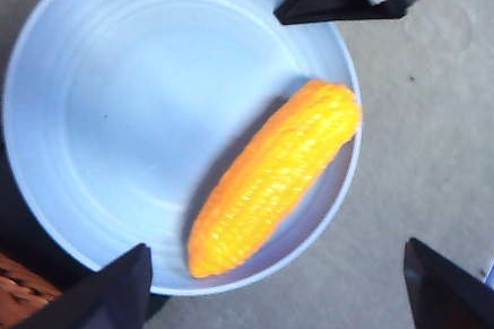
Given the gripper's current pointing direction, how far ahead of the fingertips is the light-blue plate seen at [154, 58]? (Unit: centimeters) 25.5 cm
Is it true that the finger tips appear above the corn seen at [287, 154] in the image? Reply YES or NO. NO
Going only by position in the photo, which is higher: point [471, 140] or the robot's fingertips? point [471, 140]
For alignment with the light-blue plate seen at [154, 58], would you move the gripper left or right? left
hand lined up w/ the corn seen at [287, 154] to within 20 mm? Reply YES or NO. NO
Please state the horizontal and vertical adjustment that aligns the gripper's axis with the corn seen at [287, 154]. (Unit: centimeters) right by 0.4 cm, down by 5.8 cm
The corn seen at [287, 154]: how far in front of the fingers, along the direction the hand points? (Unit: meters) 0.199 m
